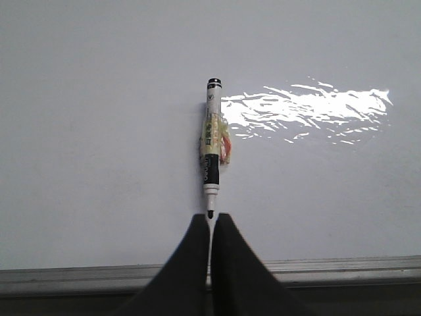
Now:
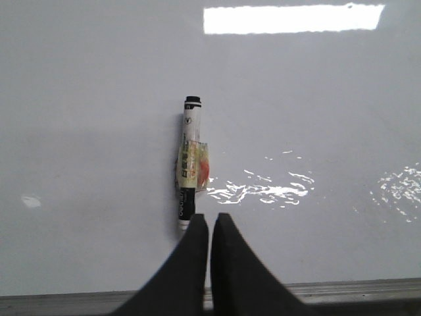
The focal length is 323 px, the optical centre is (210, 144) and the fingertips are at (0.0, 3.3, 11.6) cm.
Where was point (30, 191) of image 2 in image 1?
[68, 169]
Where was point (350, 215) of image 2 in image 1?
[375, 189]
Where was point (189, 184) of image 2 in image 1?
[212, 150]
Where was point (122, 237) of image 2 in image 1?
[148, 210]
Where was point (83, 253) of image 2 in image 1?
[111, 226]
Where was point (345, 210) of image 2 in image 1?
[368, 184]
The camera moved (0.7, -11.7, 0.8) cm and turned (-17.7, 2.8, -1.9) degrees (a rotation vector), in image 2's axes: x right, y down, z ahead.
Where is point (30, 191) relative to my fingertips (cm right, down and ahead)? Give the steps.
Match in image 1: (68, 169)
Lens distortion: small
With the camera's turn undone = (68, 169) rotated by (17.7, -2.8, 1.9) degrees = (45, 62)
Disparity in y = 62 − 191 = -129 px
Pixels from centre = 62 − 144 = -82 px
Depth = (focal length × move down − pixels from centre × move ahead) ÷ disparity = (323 × (-11.7) − (-82) × 0.8) ÷ (-129) = (-3779.1 − (-65.6)) ÷ (-129) = -3713.5 ÷ (-129) = 28.8 cm
Right of the camera ≈ -15.9 cm
Down from the camera ≈ 4.1 cm
Offset = (right, down, depth) − fingertips = (-15.9, 4.1, 28.8) − (0.0, 3.3, 11.6) = (-15.9, 0.8, 17.2) cm
Between the fingers? no
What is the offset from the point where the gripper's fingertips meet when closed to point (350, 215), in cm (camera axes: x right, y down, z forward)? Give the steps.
Match in image 1: (375, 189)
Lens distortion: small
With the camera's turn undone = (375, 189) rotated by (17.7, -2.8, 1.9) degrees = (356, 94)
Disparity in y = 94 − 215 = -121 px
Pixels from centre = 94 − 144 = -50 px
Depth = (focal length × move down − pixels from centre × move ahead) ÷ disparity = (323 × (-11.7) − (-50) × 0.8) ÷ (-121) = (-3779.1 − (-40)) ÷ (-121) = -3739.1 ÷ (-121) = 30.9 cm
Right of the camera ≈ 13.2 cm
Down from the camera ≈ 6.7 cm
Offset = (right, down, depth) − fingertips = (13.2, 6.7, 30.9) − (0.0, 3.3, 11.6) = (13.2, 3.4, 19.3) cm
Between the fingers? no
